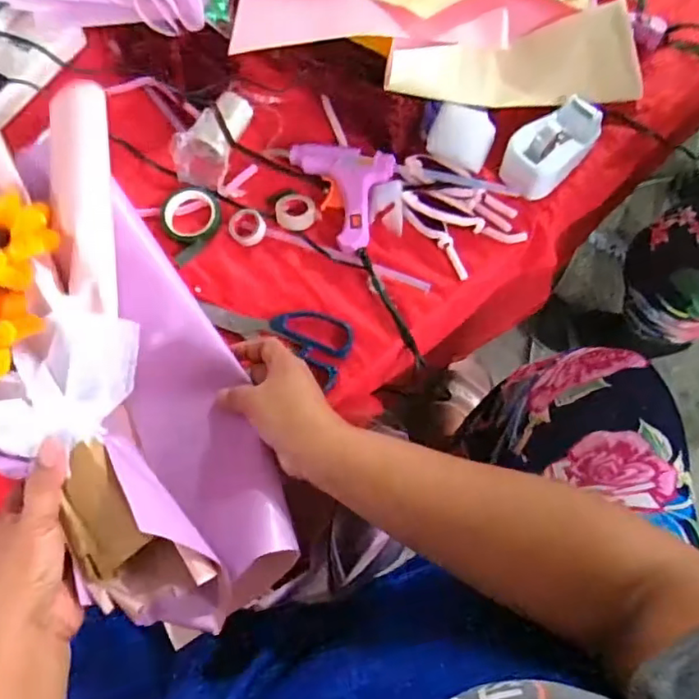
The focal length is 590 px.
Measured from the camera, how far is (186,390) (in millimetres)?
485

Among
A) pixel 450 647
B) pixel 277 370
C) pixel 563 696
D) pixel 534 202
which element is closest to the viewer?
pixel 563 696

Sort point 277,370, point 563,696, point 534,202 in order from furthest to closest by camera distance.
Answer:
1. point 534,202
2. point 277,370
3. point 563,696

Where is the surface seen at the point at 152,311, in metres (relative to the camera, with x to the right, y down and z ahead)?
(-0.161, -0.031, 0.480)

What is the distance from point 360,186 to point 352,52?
5.12 inches

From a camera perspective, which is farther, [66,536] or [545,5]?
[545,5]

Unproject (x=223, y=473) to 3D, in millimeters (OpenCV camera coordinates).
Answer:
(-102, 100, 474)

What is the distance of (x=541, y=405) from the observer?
54.9cm

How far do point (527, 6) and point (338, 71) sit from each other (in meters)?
0.188

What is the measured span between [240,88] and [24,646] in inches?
20.40

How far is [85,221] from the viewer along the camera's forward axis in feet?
1.480

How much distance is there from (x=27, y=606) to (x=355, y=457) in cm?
22.1

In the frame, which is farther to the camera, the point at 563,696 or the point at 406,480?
the point at 406,480

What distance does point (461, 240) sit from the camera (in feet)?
1.834

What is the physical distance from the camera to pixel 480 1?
54.8cm

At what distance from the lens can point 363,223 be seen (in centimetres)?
54.5

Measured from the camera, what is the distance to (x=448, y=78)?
53.9 centimetres

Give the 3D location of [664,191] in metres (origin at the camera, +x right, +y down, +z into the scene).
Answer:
(0.632, -0.316, 1.180)

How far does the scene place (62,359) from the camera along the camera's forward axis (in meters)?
0.415

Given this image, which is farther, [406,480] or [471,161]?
[471,161]

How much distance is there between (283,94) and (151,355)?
307 mm

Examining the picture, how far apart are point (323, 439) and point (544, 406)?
9.44 inches

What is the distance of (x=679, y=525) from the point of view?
1.539 feet
